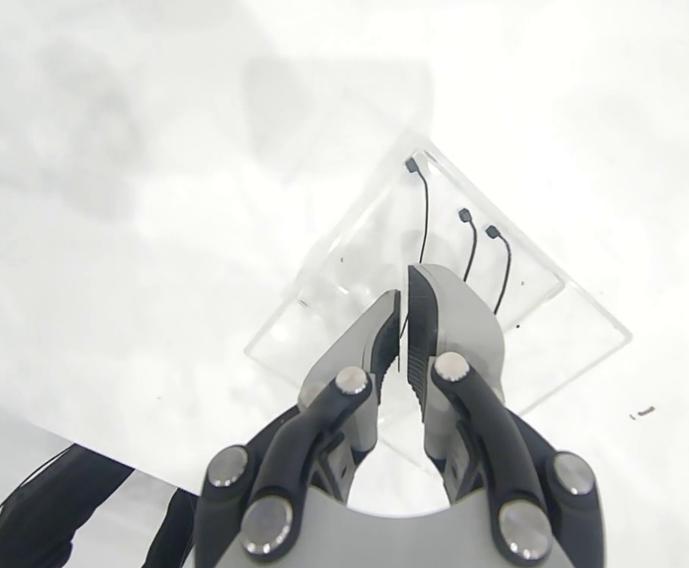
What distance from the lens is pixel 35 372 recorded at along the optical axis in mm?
205

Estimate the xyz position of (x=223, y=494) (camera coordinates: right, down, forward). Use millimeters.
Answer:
(-23, 41, 71)

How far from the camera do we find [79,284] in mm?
177

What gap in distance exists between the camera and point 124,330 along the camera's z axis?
18.3 cm

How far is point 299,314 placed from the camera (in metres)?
0.161

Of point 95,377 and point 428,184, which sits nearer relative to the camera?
point 428,184

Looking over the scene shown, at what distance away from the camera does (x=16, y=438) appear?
4.457 feet

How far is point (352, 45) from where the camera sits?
114 millimetres

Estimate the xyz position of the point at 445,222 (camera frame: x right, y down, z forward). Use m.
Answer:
(0.041, -0.025, 0.130)

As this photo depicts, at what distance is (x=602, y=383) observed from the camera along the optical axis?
14.2cm

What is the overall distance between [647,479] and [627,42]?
20.9 cm

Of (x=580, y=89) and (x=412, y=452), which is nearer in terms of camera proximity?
(x=580, y=89)

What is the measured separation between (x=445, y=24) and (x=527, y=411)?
0.169 meters

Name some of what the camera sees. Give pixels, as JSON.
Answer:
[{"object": "clear tray", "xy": [566, 314]}]

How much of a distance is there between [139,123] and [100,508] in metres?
1.844

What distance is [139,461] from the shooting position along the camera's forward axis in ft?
0.729

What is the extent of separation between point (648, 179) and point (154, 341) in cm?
22.6

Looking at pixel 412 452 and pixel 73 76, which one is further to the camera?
pixel 412 452
